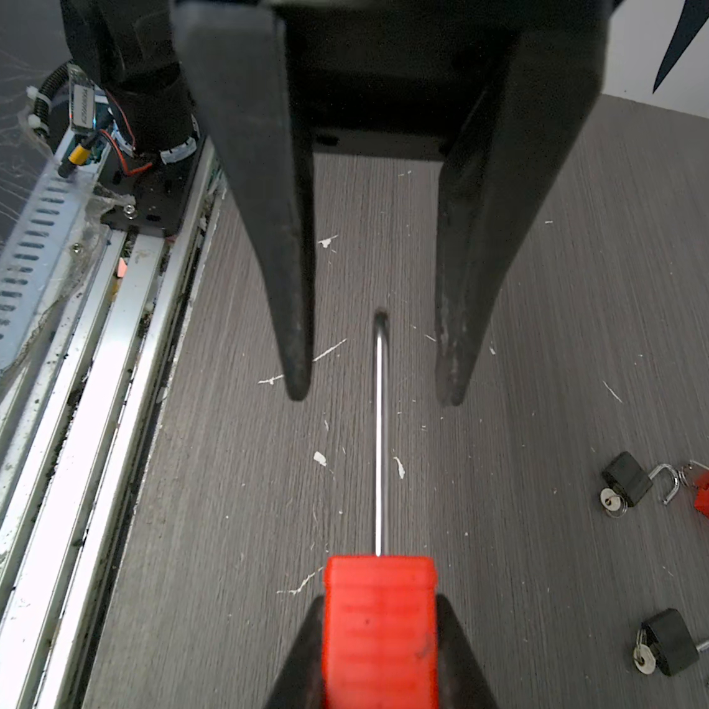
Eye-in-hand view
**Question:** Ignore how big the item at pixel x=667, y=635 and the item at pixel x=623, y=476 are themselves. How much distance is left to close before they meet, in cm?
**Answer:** 6.9

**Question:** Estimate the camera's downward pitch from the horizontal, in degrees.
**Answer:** 62

